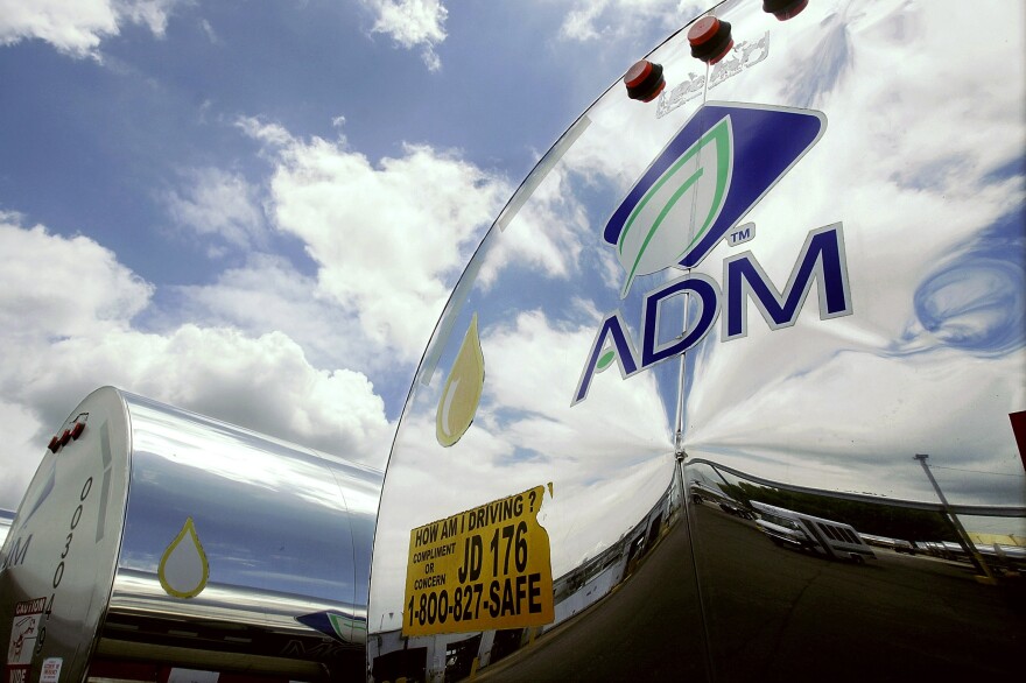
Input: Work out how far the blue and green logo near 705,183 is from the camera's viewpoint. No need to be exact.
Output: Approximately 169 cm
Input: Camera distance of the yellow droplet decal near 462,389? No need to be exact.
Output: Approximately 233 cm
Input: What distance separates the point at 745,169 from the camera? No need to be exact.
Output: Approximately 164 cm
